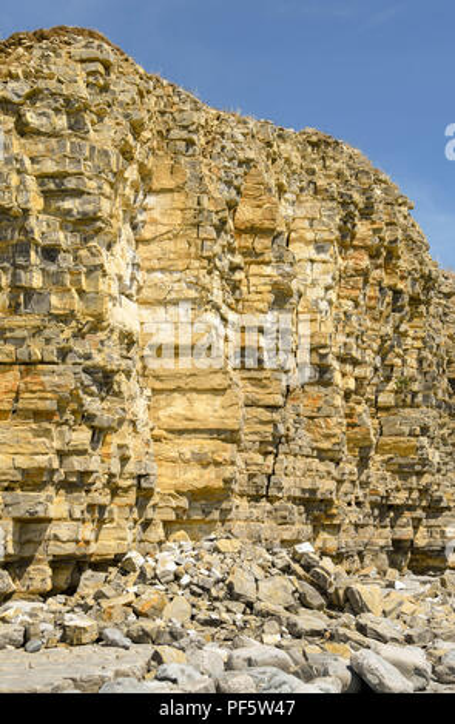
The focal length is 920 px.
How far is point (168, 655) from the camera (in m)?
9.641
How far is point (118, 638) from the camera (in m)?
10.328
